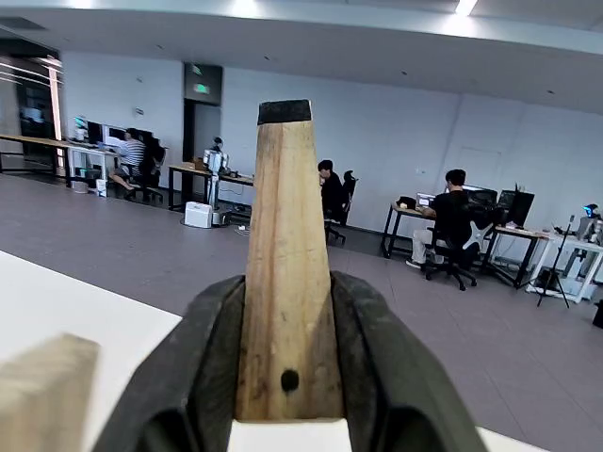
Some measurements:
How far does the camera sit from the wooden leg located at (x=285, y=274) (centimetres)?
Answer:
Approximately 9.2 centimetres.
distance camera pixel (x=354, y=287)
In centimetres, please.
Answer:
The camera is 8.3 centimetres from pixel (x=354, y=287).
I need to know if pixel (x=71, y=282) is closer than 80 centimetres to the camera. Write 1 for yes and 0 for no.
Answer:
1
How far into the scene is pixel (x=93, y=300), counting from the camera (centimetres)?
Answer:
Its depth is about 48.8 centimetres.
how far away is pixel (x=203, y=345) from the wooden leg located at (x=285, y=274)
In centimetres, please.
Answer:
It's about 3.5 centimetres.
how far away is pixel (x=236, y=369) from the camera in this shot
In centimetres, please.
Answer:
It's 8.0 centimetres away.
